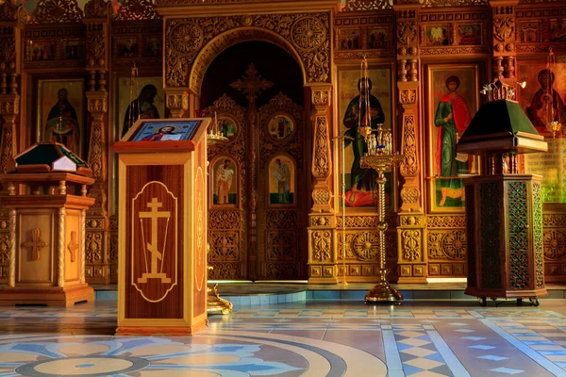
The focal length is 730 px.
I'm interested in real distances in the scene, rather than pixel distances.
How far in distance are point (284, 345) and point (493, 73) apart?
22.8ft

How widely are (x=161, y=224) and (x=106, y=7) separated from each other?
660 cm

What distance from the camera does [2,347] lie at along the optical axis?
4.86 m

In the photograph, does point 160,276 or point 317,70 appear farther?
point 317,70

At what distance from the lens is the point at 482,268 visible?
312 inches

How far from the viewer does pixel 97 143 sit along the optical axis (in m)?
11.0

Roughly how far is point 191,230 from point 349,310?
277 cm

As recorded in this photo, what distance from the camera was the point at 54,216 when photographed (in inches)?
325

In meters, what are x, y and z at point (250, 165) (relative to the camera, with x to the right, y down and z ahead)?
(-0.51, -0.36, 11.31)

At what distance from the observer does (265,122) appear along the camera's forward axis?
11438 millimetres

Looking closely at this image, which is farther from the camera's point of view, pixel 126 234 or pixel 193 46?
pixel 193 46

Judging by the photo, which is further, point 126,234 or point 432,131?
point 432,131

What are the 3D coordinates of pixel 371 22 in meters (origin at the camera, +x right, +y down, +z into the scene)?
(1.31, -2.47, 10.77)

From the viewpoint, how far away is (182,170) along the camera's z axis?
5426 mm

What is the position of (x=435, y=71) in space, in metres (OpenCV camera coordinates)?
(2.26, -1.74, 10.80)

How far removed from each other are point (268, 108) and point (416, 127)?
2.37 metres

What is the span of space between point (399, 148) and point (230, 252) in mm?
3038

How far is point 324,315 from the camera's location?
280 inches

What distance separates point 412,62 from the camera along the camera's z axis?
1050 centimetres

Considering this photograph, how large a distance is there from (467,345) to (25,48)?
8.86 metres

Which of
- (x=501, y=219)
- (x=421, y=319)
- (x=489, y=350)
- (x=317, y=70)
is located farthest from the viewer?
(x=317, y=70)

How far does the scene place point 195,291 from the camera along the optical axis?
552 cm

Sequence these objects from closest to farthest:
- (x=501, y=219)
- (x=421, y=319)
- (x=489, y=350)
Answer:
(x=489, y=350) < (x=421, y=319) < (x=501, y=219)
